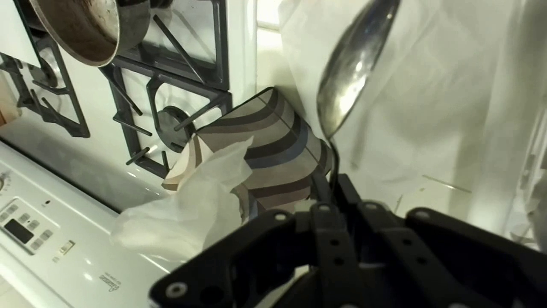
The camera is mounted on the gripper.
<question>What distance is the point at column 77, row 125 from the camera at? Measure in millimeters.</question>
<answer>About 709 mm.</answer>
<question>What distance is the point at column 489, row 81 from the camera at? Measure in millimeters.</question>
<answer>About 249 mm.</answer>
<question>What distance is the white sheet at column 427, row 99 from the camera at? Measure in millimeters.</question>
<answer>About 281 mm.</answer>
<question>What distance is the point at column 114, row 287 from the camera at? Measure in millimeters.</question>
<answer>About 460 mm.</answer>
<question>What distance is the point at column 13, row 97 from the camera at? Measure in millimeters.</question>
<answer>About 819 mm.</answer>
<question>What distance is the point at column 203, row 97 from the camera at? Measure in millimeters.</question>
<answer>About 467 mm.</answer>
